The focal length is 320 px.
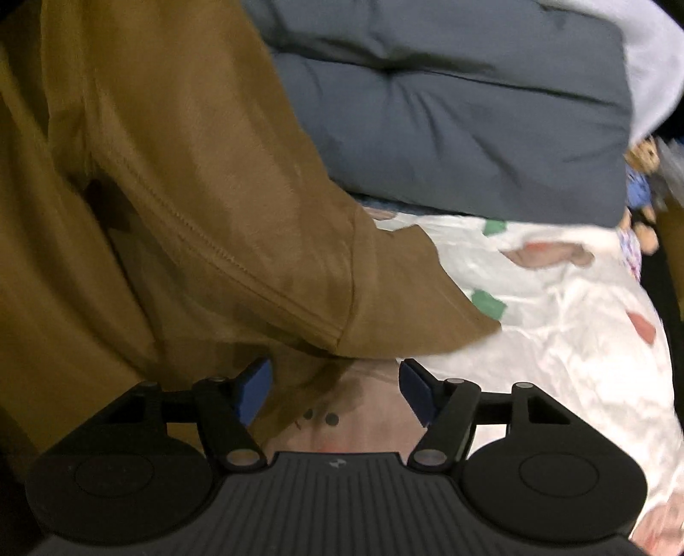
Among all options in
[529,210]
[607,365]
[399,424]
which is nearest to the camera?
[399,424]

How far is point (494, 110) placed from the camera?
36.7cm

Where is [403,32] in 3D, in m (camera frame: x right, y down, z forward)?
(0.087, -0.357, 0.324)

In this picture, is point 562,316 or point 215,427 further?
point 562,316

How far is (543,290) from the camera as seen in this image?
408mm

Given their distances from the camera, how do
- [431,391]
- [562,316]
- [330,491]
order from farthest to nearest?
1. [562,316]
2. [431,391]
3. [330,491]

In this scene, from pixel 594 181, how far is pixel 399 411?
483 mm

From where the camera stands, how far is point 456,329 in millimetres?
306

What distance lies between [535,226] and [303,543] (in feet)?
1.857

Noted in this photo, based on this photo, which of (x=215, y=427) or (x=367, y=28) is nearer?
(x=215, y=427)

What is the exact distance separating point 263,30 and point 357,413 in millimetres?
532

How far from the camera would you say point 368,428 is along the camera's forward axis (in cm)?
23.9

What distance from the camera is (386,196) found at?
0.495 m

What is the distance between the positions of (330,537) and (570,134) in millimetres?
560

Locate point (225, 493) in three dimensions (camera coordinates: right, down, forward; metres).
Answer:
(-0.020, 0.035, 0.045)

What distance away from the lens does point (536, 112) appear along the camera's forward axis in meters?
0.352

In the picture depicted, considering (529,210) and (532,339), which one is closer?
(532,339)

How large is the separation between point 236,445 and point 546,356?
0.380m

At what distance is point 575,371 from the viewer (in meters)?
0.310

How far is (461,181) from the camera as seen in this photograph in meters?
0.445

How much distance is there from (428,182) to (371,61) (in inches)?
8.10

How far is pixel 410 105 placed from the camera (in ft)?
1.292

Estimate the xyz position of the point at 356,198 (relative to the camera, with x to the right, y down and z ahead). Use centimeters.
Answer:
(2.7, -15.3, 50.8)
